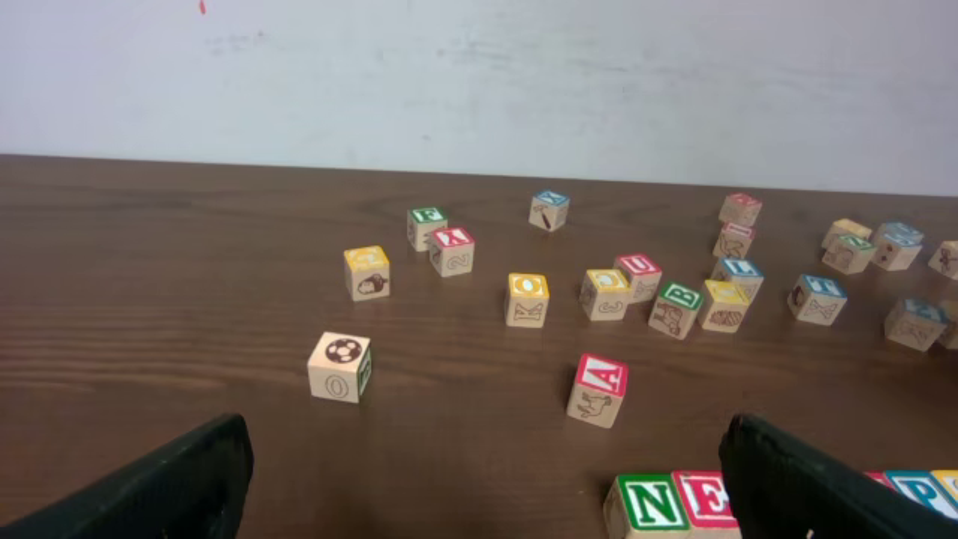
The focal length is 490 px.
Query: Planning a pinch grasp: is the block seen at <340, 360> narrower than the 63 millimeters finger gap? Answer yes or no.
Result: yes
